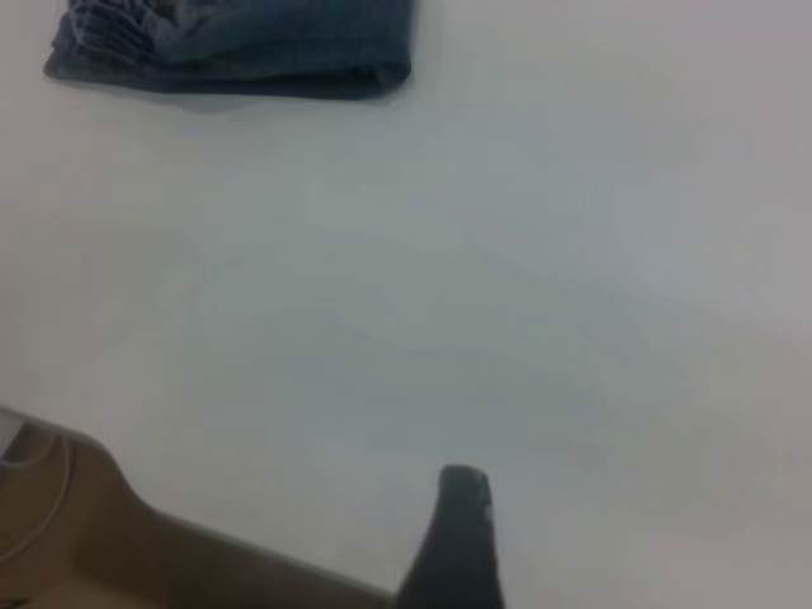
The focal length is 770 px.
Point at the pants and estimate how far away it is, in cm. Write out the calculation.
Location: (241, 51)
Edge pixels: (52, 50), (410, 50)
Apparent span = 410 - 52 = 358 px
True span ~ 26.2 cm
Distance from the camera = focal length * true span / apparent span = 770 * 26.2 / 358 = 56.4 cm
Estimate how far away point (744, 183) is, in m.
0.477
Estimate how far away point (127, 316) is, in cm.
46.5
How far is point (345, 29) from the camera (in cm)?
52.1
